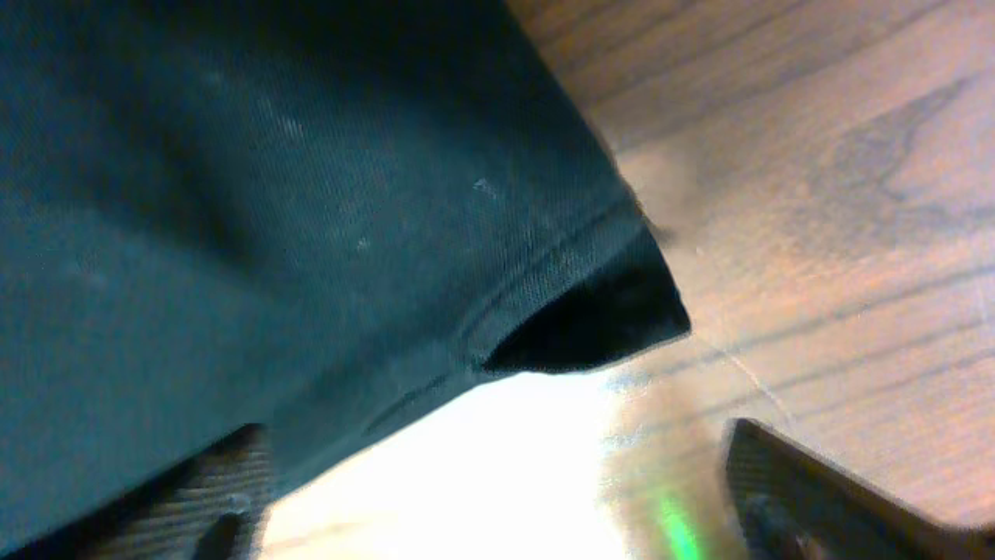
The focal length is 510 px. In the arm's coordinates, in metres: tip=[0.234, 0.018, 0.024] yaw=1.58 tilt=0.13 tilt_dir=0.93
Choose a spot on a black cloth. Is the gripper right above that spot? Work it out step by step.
Black cloth: pixel (322, 227)
Going straight down, the gripper lands at: (478, 348)
Gap right in the picture ≈ -0.033 m
Gap up in the picture ≈ 0.033 m
Picture right, in the arm's axes = (cos(yaw), sin(yaw)) = (cos(1.58), sin(1.58)) = (-0.009, 1.000)
Picture up, in the arm's axes = (-sin(yaw), cos(yaw)) = (-1.000, -0.009)
Move = gap right × picture right + gap up × picture up = -0.033 × (-0.009, 1.000) + 0.033 × (-1.000, -0.009) = (-0.033, -0.033) m
Goal = tip + move = (0.234, 0.018) + (-0.033, -0.033) = (0.201, -0.015) m
Length of the move = √((-0.033)² + (-0.033)²) = 0.047 m
Lined up (within 0.02 m)? 0.047 ≥ 0.02, so no
